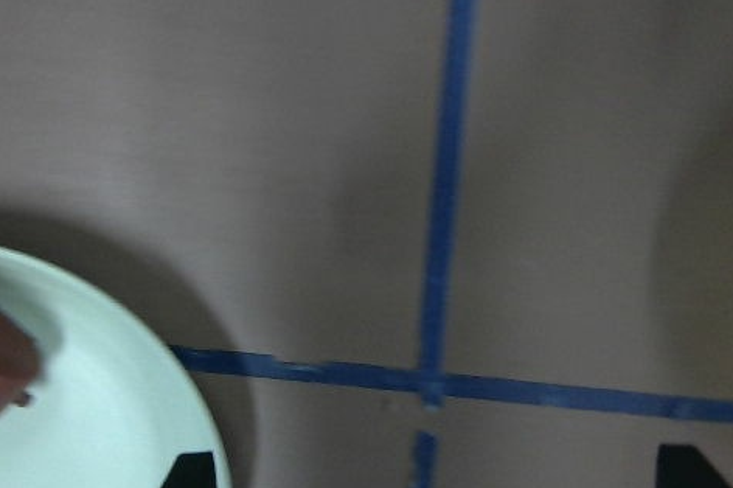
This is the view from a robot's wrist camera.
As pictured, is the pale green plate at (41, 487) to the right or the left of the gripper fingers?
left
In the direction the gripper is pointing, would moving 200 mm take the fingertips beyond the pale green plate at (41, 487)? (yes/no)
yes
